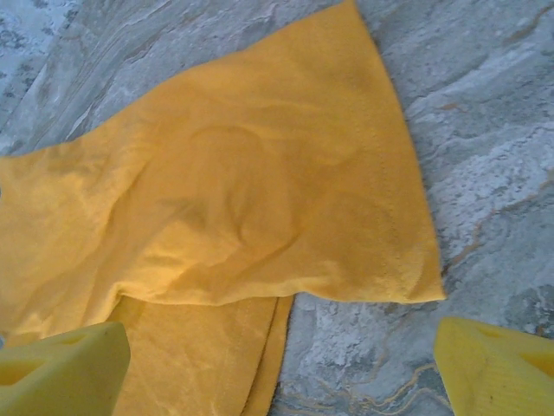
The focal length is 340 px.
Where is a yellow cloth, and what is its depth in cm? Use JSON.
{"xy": [258, 181], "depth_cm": 19.2}
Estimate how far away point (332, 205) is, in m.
0.16
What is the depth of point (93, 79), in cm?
30.8
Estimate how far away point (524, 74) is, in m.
0.13
